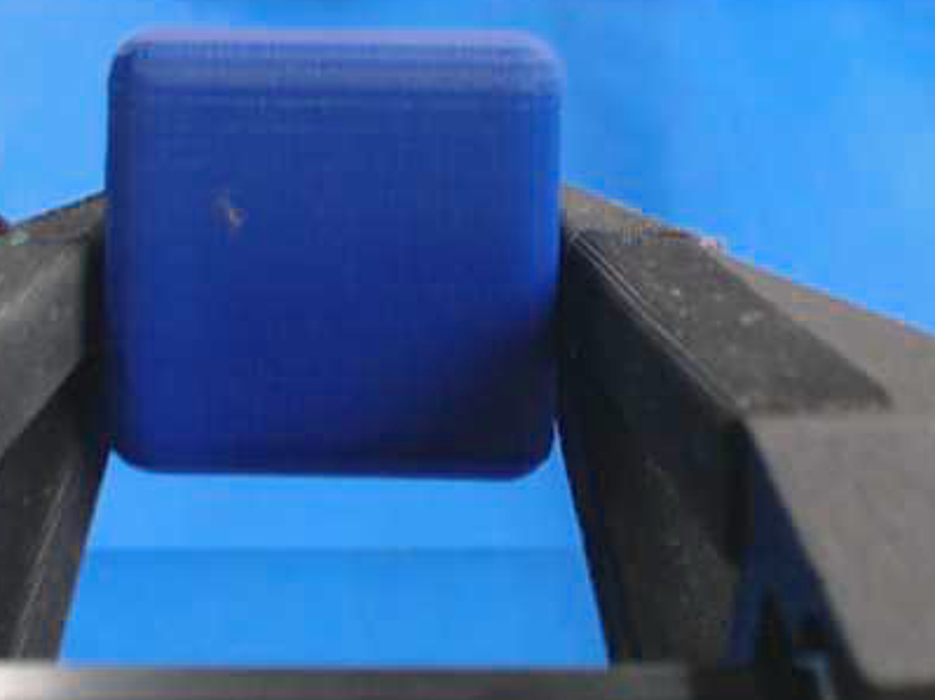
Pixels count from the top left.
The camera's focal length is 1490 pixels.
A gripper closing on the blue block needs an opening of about 1.7 inches.
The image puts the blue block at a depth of 5.4 inches.
